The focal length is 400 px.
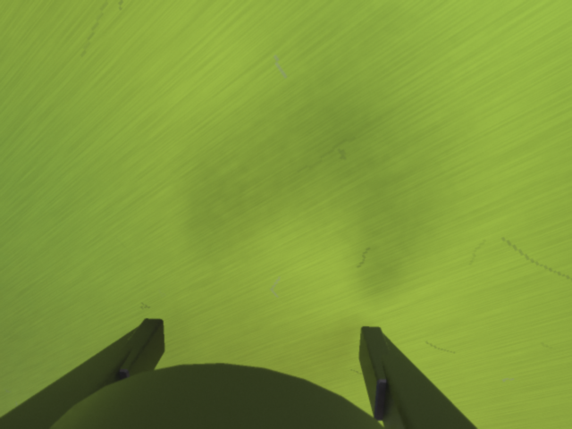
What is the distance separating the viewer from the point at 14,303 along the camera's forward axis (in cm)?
18.3

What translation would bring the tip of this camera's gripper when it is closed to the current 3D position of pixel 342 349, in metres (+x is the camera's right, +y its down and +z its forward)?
(0.030, 0.011, 0.023)

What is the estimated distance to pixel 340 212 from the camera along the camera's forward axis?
12.3 centimetres

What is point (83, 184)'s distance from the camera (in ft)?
0.45

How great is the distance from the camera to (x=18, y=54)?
11.8 cm

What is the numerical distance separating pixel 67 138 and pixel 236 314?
0.09 meters

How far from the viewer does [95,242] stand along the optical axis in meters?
0.15

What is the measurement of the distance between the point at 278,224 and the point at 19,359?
0.17 m

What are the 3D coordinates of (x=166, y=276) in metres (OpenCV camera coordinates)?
(-0.046, 0.024, 0.153)

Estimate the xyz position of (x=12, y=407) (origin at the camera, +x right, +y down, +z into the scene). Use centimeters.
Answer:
(-16.3, 11.5, 23.9)

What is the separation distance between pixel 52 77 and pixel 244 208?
0.07 metres

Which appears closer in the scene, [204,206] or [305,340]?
[204,206]

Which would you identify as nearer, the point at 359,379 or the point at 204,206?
the point at 204,206

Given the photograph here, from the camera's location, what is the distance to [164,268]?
15.1 centimetres

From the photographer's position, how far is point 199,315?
0.528 feet

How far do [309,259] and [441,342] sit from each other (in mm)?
56

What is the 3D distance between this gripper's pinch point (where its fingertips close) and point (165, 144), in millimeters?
69

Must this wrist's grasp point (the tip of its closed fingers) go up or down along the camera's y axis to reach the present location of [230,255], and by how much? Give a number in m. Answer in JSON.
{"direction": "up", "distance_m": 0.026}

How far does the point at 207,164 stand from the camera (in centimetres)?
12.4

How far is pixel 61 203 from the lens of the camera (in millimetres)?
145

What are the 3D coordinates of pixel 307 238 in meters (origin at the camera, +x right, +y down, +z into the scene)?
(0.007, 0.008, 0.130)

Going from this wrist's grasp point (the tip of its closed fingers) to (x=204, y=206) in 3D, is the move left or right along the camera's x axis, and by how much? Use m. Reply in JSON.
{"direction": "left", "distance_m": 0.019}

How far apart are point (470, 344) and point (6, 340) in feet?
0.70

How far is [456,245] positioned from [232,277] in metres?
0.08
